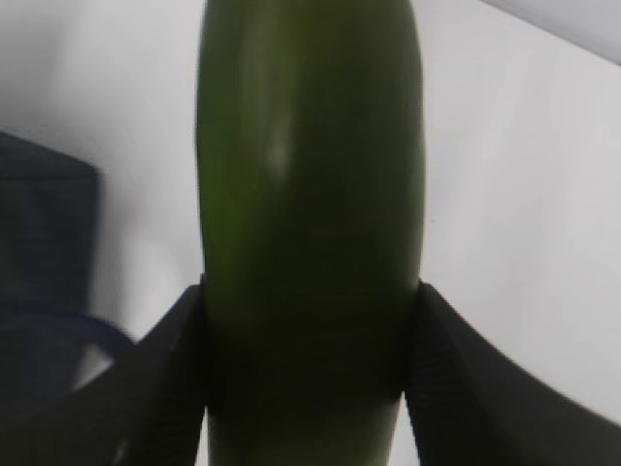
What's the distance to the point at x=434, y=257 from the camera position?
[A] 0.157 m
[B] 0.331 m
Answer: [B]
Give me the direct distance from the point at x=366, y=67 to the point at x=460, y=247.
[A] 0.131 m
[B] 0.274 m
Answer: [B]
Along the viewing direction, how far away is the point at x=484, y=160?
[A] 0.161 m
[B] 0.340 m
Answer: [B]
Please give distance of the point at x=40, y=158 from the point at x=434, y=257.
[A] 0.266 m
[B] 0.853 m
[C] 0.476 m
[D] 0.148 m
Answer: [A]
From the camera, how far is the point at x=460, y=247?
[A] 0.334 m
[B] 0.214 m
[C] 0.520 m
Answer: [A]
